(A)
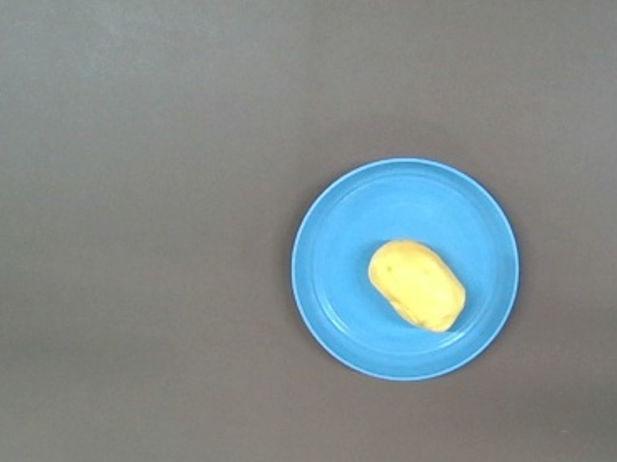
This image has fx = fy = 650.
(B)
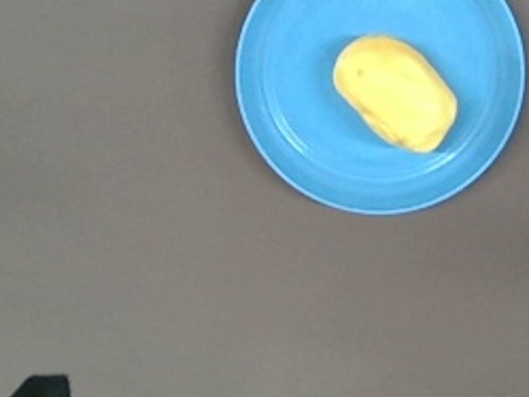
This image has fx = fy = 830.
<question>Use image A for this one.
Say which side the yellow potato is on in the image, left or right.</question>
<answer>Right.</answer>
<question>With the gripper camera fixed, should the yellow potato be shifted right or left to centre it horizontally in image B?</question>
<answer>Left.</answer>
